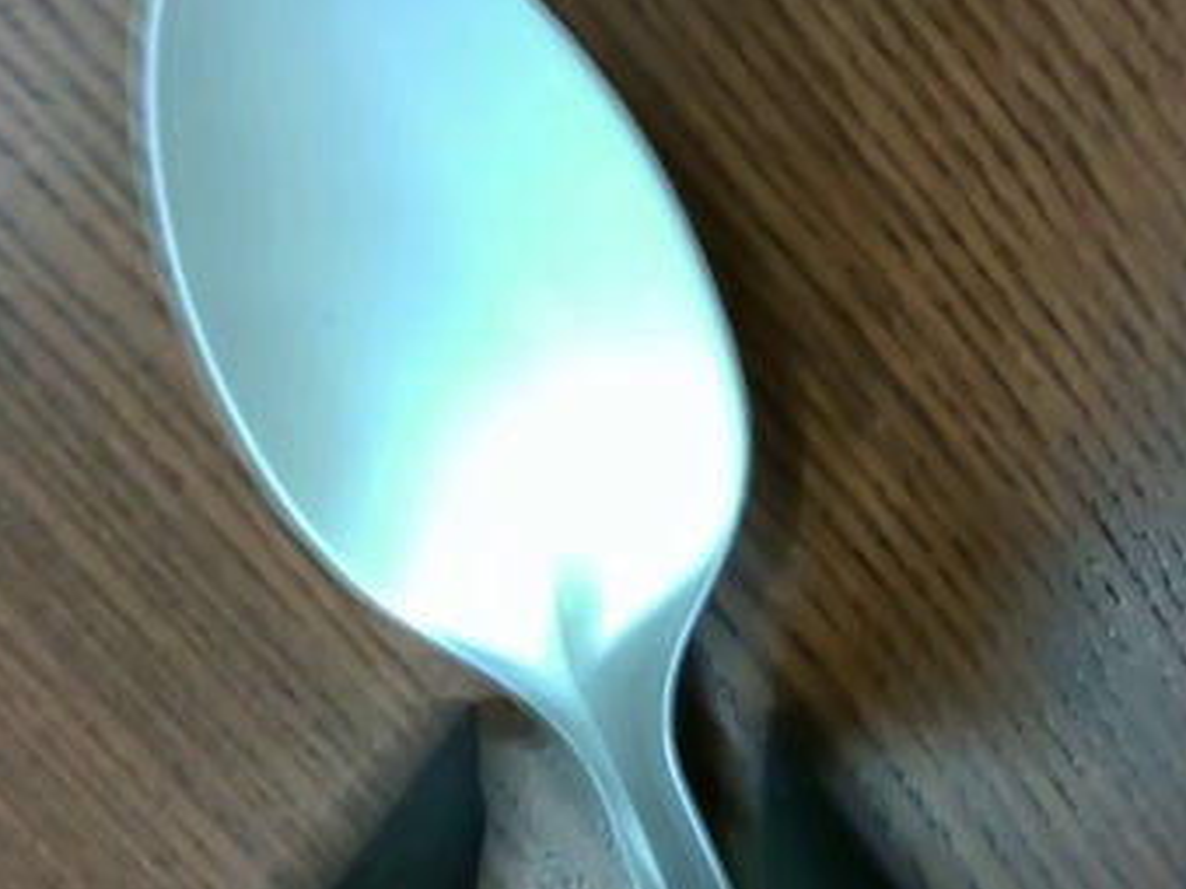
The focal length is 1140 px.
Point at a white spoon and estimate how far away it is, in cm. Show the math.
Location: (456, 323)
Edges: (294, 522), (714, 291)
Size in the image = sqrt((714 - 294)^2 + (522 - 291)^2) = 479 px
True size: about 3.8 cm
Depth = focal length * true size / size in the image = 1140 * 3.8 / 479 = 9.0 cm
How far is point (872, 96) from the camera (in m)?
0.083
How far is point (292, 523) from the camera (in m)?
0.097
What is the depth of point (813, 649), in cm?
9.5
